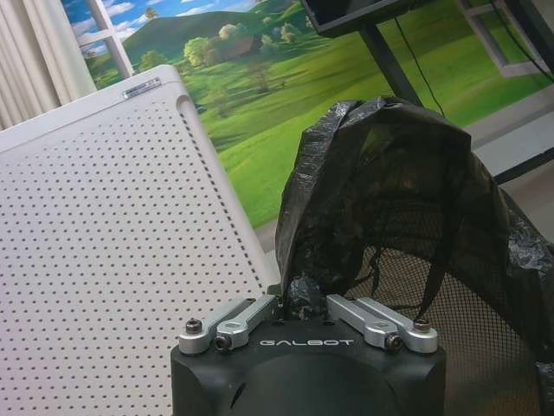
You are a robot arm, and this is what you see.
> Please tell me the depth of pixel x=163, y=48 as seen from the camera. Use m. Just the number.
1.20
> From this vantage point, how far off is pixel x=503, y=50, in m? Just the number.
1.21
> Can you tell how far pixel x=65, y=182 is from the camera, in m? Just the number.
0.58
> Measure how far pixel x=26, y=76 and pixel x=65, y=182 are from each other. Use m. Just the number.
0.68
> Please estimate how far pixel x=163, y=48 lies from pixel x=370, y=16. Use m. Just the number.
0.71
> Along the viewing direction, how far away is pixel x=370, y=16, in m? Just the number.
0.96
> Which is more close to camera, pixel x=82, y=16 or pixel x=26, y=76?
pixel x=26, y=76
